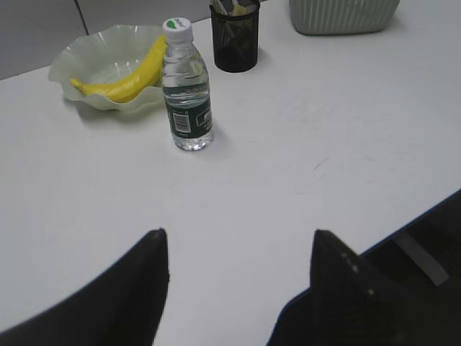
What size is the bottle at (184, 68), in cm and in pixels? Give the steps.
True span ≈ 17.1 cm
Opposite edges: (180, 18), (191, 150)
Span in pixels = sqrt((191 - 180)^2 + (150 - 18)^2) = 132 px
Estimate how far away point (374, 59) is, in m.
0.628
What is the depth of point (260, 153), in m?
0.484
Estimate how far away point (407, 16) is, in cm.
73.1
